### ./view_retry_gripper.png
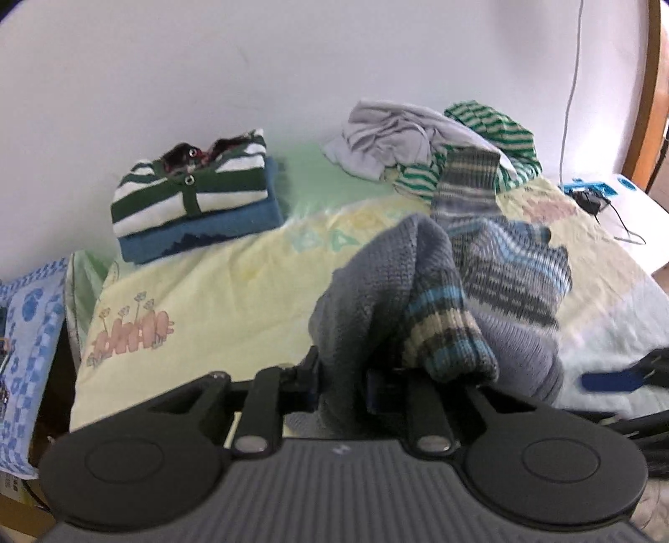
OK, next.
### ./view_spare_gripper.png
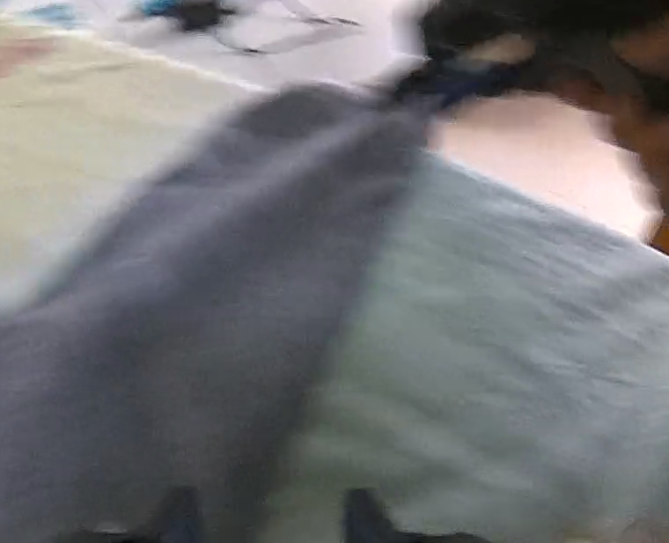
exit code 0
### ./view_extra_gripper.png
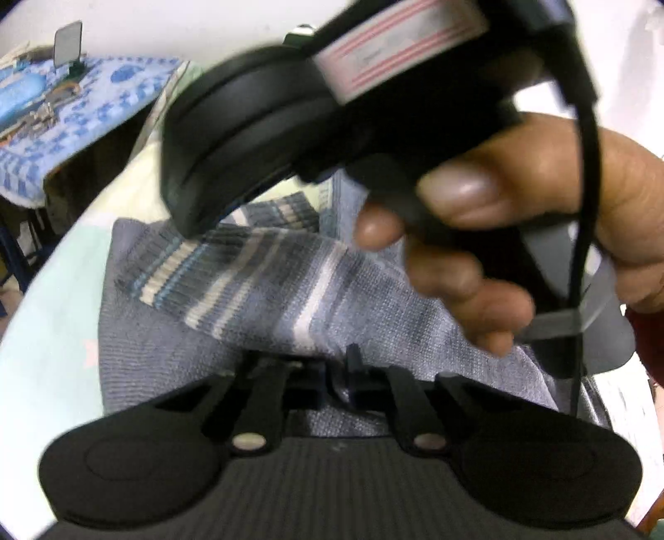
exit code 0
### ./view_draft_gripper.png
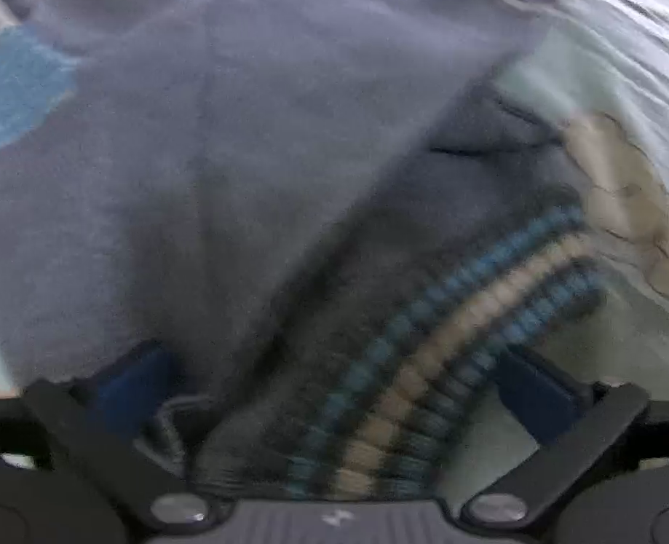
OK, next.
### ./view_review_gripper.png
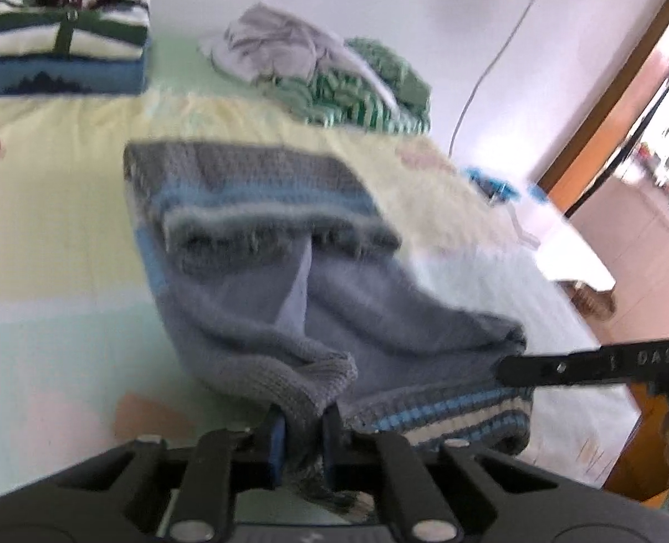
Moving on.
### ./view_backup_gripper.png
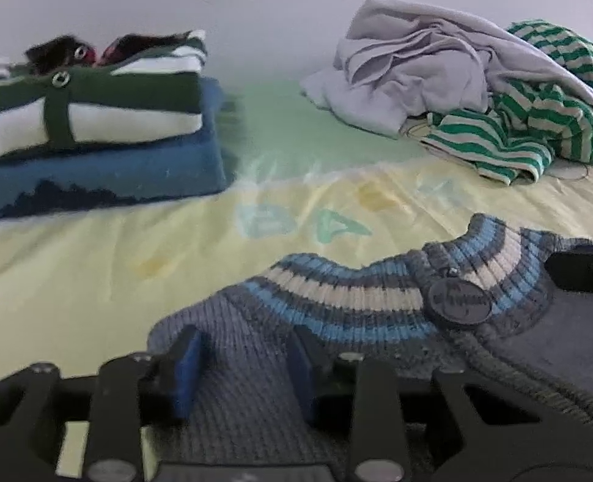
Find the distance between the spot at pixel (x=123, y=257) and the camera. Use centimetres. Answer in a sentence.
Its depth is about 26.4 cm.
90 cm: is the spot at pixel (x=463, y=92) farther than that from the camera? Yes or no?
No
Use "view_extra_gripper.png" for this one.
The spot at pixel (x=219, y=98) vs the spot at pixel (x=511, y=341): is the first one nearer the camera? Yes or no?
Yes
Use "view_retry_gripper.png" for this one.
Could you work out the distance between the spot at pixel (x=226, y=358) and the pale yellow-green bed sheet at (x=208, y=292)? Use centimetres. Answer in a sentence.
It comes to 9.5 cm.
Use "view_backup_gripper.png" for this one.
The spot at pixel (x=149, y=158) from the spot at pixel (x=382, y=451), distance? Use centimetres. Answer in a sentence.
The distance is about 26.9 cm.
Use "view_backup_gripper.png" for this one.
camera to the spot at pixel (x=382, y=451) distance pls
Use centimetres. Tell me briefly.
About 6.7 cm from the camera.
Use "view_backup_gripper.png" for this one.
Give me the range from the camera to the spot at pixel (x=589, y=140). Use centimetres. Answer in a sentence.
I'd estimate 33.7 cm.
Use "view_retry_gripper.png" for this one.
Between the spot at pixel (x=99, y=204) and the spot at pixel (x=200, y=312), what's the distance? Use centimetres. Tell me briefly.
Somewhere around 41.8 cm.
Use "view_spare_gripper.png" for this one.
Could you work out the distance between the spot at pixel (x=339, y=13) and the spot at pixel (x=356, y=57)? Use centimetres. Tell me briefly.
Approximately 13.8 cm.
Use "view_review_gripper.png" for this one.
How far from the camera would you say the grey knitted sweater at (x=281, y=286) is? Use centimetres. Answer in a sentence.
The grey knitted sweater at (x=281, y=286) sits about 26.0 cm away.
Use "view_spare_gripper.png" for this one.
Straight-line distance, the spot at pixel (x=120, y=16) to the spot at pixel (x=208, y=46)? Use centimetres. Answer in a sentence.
It's about 13.9 cm.
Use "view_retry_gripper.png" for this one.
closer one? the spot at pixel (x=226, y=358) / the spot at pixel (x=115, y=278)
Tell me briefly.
The spot at pixel (x=226, y=358), it seems.
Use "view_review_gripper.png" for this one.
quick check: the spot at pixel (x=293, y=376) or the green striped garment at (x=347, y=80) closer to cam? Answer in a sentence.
The spot at pixel (x=293, y=376) is in front.
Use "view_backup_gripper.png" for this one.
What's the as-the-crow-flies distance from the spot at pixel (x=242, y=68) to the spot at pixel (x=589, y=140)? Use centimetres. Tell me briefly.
Around 37.7 cm.
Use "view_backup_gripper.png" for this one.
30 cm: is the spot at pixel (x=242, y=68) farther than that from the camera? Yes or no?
Yes
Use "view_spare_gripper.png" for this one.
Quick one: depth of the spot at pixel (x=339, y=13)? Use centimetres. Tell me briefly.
83.6 cm from the camera.
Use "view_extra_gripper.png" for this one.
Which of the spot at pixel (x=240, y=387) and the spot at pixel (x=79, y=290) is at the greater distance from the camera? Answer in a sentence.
That's the spot at pixel (x=79, y=290).
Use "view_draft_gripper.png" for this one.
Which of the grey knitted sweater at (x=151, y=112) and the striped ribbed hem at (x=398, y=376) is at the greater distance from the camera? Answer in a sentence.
The grey knitted sweater is further.
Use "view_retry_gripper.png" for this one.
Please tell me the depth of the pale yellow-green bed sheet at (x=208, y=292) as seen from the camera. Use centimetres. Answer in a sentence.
The camera is 33.0 cm from the pale yellow-green bed sheet at (x=208, y=292).
